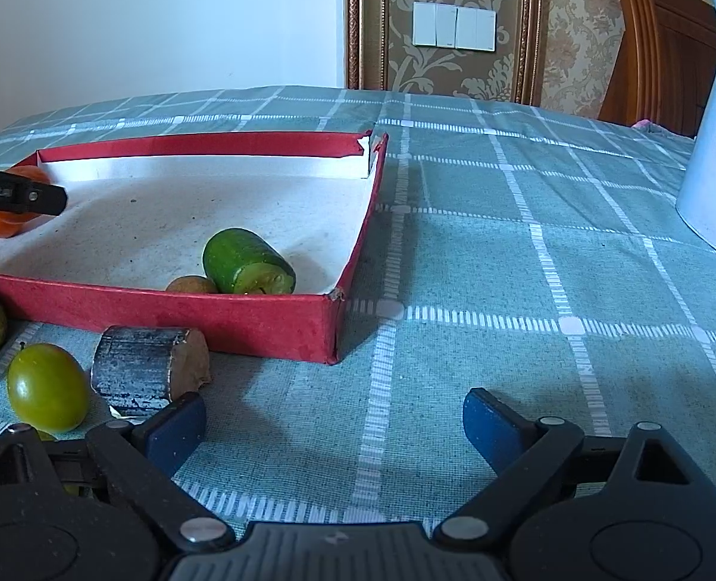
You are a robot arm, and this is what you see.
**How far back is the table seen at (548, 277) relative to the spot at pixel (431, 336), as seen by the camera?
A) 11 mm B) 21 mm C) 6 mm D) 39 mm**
D

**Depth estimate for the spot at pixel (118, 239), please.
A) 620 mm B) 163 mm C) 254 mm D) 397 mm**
C

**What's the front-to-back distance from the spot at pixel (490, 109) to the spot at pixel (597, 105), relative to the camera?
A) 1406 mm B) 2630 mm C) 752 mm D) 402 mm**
D

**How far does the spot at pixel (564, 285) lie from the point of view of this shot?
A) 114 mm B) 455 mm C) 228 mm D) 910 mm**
C

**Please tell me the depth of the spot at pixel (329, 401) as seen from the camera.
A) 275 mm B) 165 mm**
B

